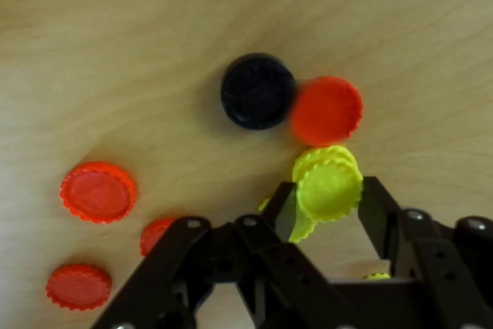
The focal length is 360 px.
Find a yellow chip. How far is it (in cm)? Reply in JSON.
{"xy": [331, 191], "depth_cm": 16.6}
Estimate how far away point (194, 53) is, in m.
0.143
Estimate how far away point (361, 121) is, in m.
0.170
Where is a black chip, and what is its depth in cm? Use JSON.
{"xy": [257, 91], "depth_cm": 14.8}
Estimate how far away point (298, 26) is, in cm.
14.2
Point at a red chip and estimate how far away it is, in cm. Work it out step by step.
Pixel: (328, 112)
Endpoints: (313, 146), (340, 78)
Size in pixels = √((340 - 313)² + (146 - 78)²) = 73 px
True size ≈ 3.4 cm
Depth = focal length · true size / size in pixels = 360 · 3.4 / 73 = 16.8 cm
